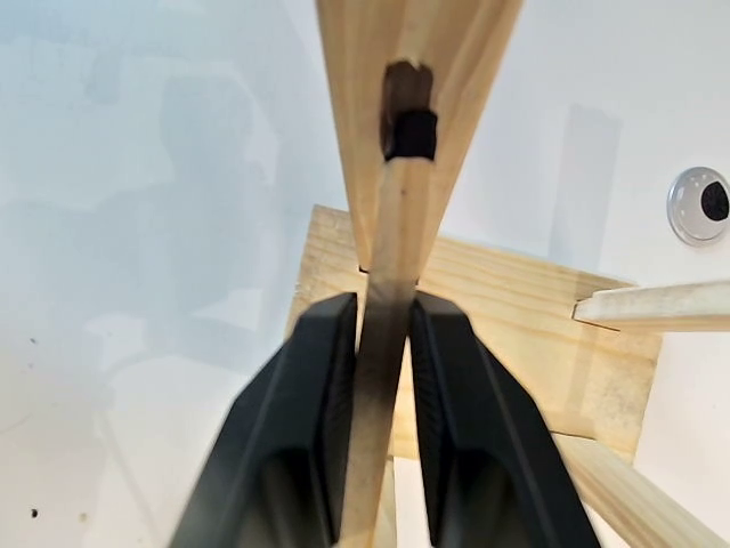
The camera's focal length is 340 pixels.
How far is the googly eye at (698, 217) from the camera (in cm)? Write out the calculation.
Real size ≈ 5.7 cm
Edge pixels: (698, 167), (698, 246)
Size in the image = 246 − 167 = 79 px
Depth = focal length × real size ÷ size in the image = 340 × 5.7 ÷ 79 = 24.5 cm
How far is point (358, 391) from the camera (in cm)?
8.8
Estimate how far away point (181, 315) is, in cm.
20.4
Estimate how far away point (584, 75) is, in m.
0.236
